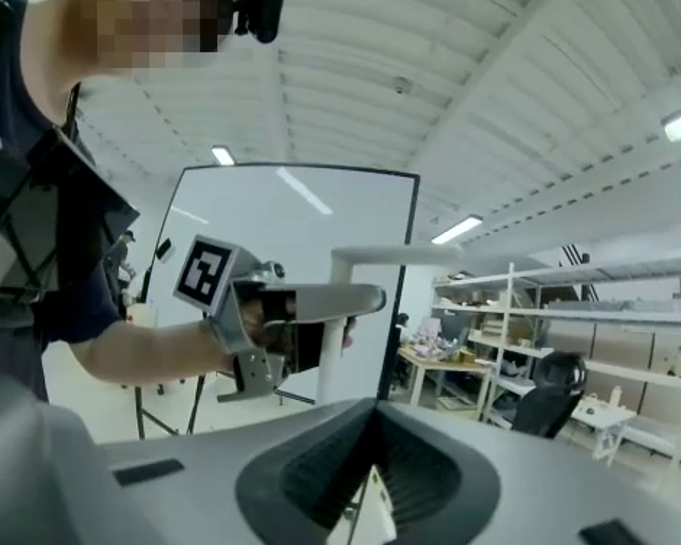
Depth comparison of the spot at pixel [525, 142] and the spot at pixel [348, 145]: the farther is the spot at pixel [348, 145].
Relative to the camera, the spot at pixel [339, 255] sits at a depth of 0.2 metres.
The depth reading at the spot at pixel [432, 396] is 2.8 metres.
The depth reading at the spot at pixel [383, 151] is 2.3 metres.
